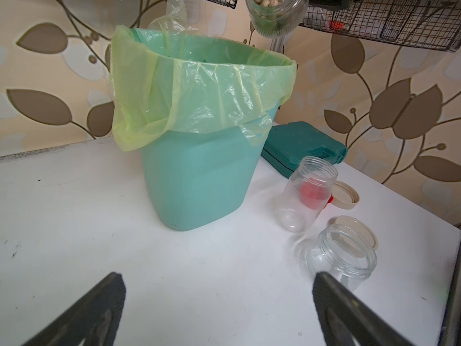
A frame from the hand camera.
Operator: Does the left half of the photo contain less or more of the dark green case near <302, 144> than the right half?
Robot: less
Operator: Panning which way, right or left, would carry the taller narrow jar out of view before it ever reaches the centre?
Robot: left
